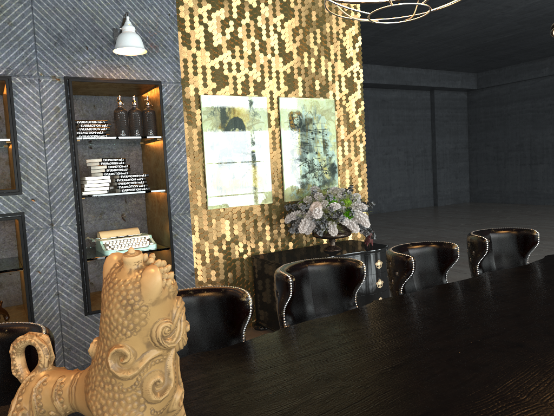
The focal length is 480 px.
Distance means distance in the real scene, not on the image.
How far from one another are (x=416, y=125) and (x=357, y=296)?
472 inches

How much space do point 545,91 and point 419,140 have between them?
3.83 m

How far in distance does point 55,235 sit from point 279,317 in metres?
2.17

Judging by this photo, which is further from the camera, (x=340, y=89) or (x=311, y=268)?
(x=340, y=89)

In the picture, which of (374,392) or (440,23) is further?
(440,23)

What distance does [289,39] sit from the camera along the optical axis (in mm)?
4980

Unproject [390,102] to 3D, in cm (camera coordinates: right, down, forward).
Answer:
(355, -314, 1494)

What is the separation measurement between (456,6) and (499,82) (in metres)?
7.58

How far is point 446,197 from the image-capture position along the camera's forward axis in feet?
53.1

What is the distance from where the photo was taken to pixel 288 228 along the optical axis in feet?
15.1

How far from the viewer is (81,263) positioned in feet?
12.3

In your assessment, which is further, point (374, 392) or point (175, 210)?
point (175, 210)

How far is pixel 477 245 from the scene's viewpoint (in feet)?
9.82

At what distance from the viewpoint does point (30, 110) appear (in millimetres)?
3522

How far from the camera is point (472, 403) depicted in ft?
4.31

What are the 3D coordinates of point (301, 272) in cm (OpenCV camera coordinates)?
(12, 35, 246)

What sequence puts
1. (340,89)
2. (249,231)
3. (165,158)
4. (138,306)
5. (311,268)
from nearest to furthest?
(138,306) → (311,268) → (165,158) → (249,231) → (340,89)

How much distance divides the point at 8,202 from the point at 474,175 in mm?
15781

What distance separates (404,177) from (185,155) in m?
12.2

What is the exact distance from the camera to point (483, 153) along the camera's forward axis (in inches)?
637

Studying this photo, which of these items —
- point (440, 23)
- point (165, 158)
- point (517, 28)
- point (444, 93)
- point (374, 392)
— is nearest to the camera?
point (374, 392)

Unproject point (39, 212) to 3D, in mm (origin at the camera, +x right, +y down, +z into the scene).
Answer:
(-1770, 71, 3580)

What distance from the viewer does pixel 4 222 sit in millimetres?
3977
